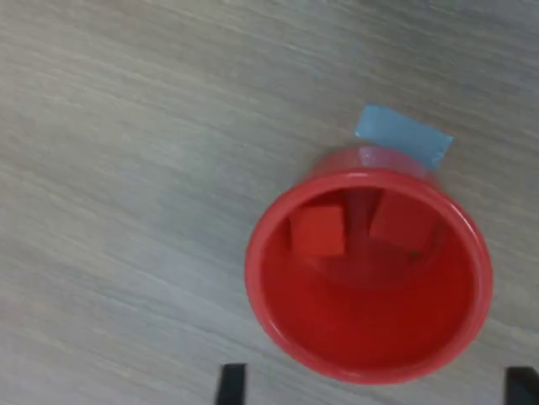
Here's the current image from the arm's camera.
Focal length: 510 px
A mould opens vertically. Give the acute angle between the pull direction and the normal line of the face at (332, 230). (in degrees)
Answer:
about 8 deg
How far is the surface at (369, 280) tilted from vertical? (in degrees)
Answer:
about 72 deg
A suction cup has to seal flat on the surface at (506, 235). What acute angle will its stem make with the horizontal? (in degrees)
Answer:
about 90 deg
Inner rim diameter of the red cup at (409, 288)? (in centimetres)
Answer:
about 8.5 centimeters
